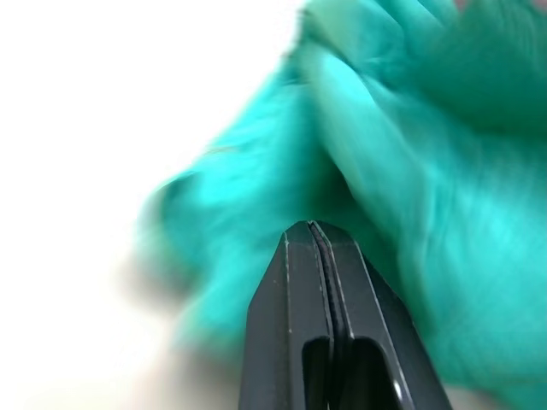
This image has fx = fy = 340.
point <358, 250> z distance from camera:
7 centimetres
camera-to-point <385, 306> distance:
6 centimetres
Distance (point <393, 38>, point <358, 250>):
7 centimetres
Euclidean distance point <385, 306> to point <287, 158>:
5 centimetres
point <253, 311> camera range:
6 centimetres
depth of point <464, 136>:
9 centimetres
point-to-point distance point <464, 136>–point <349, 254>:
5 centimetres
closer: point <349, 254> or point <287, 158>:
point <349, 254>
